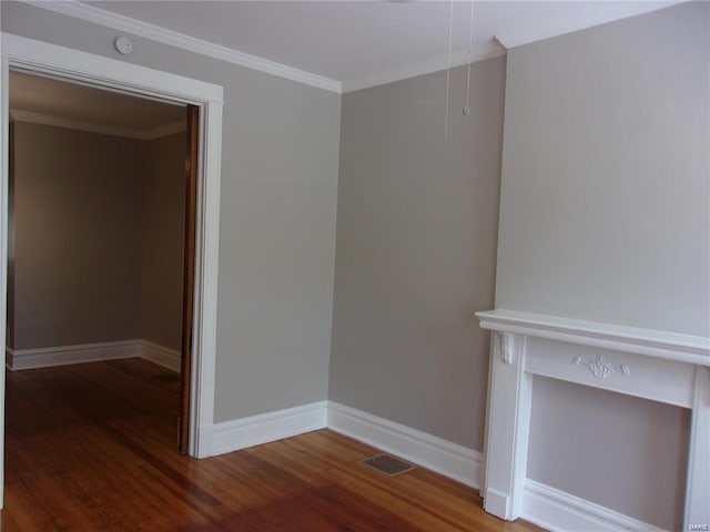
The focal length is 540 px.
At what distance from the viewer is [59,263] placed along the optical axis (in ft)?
18.8

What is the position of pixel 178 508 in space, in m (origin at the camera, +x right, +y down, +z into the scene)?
(-0.91, 1.24, 2.79)

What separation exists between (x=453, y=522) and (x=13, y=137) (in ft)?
17.6

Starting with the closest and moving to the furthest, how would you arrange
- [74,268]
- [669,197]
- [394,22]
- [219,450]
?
1. [669,197]
2. [394,22]
3. [219,450]
4. [74,268]

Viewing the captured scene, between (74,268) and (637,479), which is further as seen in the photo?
(74,268)

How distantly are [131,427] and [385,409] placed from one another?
1856 millimetres

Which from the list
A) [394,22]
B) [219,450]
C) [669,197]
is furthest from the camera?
[219,450]

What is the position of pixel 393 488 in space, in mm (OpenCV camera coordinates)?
(220, 1278, 3129)

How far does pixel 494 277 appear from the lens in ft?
10.2

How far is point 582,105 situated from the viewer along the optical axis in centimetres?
264

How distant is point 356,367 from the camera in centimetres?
393

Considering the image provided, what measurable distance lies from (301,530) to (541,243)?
1.87 m

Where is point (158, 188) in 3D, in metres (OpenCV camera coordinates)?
(-2.17, -0.85, 6.00)

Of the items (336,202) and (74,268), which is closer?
(336,202)

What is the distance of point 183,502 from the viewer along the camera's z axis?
285 cm

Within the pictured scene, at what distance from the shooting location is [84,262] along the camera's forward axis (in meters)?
5.88

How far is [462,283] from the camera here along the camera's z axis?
3.27 meters

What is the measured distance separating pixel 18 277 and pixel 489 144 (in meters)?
4.85

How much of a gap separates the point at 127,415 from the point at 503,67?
3.65 meters

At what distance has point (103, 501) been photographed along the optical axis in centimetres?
283

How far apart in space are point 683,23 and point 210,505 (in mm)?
3182

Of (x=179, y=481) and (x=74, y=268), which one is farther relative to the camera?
(x=74, y=268)

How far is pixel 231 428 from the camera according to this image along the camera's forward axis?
11.7ft
